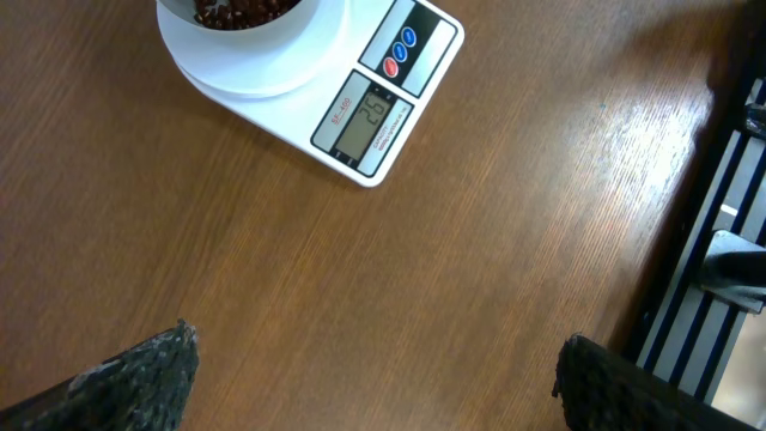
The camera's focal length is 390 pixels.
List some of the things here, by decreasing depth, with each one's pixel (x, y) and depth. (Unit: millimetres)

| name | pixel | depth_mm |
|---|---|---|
| white digital kitchen scale | [345, 83] | 298 |
| black metal rack | [684, 334] | 285 |

